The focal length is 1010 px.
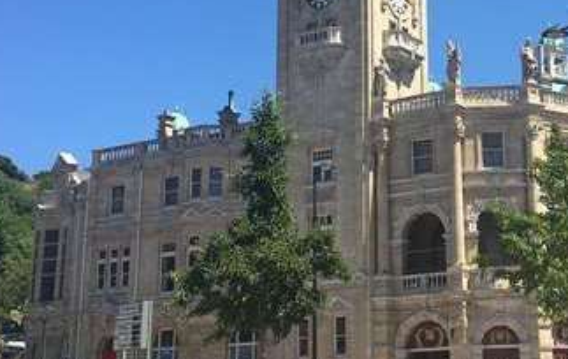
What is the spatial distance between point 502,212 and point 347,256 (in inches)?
709

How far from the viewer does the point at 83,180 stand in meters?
64.9

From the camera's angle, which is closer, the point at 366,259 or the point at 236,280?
the point at 236,280

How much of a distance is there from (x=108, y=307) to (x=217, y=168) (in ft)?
33.8

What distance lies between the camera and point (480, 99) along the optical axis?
48.3 metres

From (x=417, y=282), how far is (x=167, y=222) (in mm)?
16717

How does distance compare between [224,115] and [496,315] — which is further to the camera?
[224,115]

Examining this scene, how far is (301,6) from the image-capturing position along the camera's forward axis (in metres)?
54.1

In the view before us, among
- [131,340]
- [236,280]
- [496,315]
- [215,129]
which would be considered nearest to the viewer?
[131,340]

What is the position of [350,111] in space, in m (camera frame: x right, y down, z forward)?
(3.37, -3.42, 50.70)

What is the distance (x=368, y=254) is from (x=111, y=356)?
18.6 meters

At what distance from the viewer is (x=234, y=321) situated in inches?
1460

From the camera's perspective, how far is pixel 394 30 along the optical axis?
172 feet

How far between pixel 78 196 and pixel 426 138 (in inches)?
976

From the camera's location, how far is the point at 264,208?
123 ft

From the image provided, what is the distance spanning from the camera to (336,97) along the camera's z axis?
51462 mm

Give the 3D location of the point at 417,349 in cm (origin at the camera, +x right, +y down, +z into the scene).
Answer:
(632, 799, 4771)

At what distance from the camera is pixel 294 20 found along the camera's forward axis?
54.0 metres

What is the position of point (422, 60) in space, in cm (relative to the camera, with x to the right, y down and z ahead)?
(755, -647, 5426)

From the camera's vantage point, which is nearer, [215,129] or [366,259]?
[366,259]

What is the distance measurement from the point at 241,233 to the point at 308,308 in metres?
3.69

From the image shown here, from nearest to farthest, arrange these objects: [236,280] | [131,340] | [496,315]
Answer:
1. [131,340]
2. [236,280]
3. [496,315]

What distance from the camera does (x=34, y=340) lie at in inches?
2549
